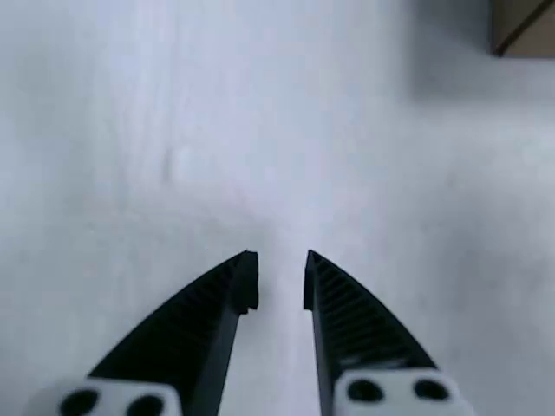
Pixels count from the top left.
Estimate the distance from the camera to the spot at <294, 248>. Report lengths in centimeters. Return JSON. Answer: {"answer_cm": 15.5}
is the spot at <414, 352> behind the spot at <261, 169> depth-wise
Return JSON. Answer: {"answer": false}
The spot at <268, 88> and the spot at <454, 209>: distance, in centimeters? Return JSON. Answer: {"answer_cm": 9.0}
